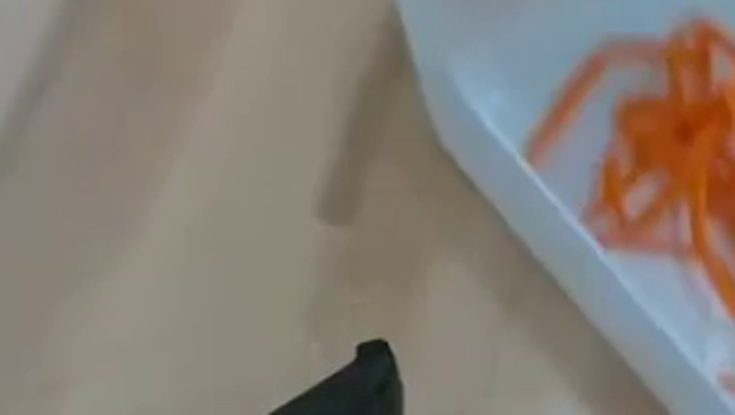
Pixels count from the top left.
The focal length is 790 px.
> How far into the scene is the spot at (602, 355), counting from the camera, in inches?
Approx. 8 inches
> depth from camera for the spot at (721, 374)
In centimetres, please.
Approx. 21 centimetres
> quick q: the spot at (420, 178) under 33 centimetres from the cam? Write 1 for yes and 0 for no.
1
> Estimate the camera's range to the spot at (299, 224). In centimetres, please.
Approx. 24 centimetres
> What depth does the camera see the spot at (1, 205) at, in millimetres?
Approx. 247 millimetres
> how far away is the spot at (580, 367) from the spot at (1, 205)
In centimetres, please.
Approx. 17 centimetres
